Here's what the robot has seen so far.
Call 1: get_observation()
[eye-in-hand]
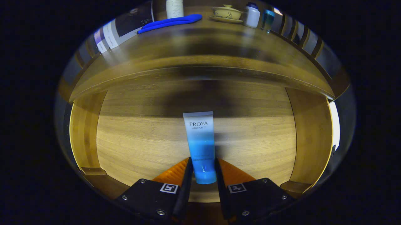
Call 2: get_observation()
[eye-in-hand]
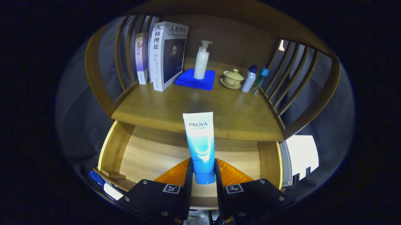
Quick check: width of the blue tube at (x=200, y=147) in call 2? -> 32 millimeters
